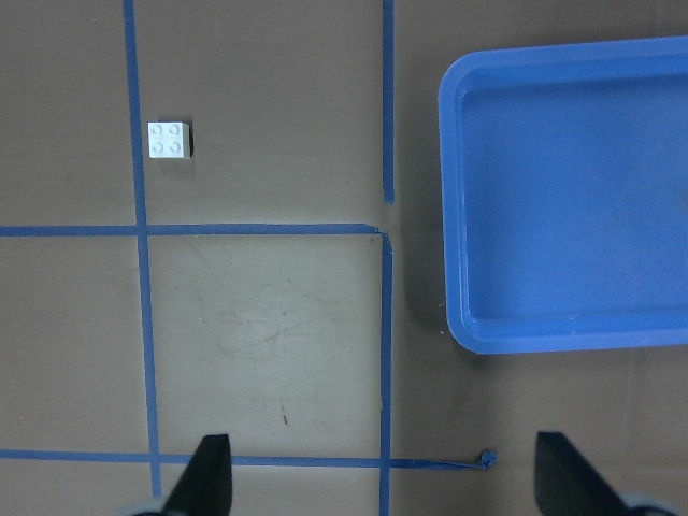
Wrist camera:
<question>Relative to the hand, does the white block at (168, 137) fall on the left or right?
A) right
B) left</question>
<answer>B</answer>
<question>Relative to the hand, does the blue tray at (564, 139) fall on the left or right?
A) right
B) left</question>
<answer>A</answer>
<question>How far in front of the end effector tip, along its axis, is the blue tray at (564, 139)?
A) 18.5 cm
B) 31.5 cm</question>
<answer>B</answer>
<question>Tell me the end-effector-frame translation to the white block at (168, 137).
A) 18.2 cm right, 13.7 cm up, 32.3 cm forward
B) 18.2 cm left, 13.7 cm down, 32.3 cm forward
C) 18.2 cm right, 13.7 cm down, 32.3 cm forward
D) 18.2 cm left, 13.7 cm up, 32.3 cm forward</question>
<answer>D</answer>
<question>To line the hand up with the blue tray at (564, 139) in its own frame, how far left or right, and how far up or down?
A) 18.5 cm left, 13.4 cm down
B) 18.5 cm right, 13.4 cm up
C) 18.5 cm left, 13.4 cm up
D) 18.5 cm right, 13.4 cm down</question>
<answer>B</answer>
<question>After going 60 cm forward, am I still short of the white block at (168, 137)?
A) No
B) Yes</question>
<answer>A</answer>
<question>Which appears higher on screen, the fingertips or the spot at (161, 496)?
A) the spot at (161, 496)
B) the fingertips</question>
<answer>B</answer>
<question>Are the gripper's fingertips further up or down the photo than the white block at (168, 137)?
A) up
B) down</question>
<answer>B</answer>
